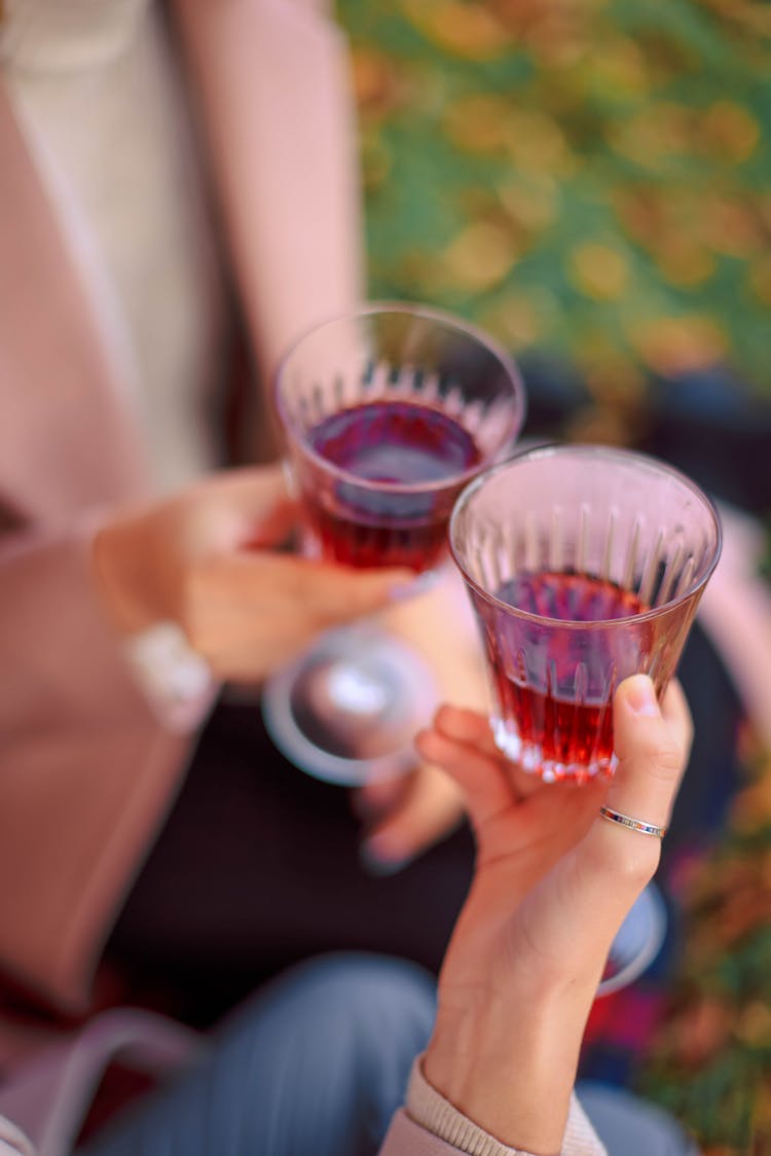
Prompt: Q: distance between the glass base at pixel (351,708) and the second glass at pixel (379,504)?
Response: 16.0 cm

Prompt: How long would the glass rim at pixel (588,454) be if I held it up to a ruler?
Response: 7.6 cm

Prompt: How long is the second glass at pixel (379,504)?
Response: 15.6 cm

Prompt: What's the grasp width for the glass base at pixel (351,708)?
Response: 6.8 cm

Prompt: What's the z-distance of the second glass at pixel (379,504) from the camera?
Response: 47.0 cm

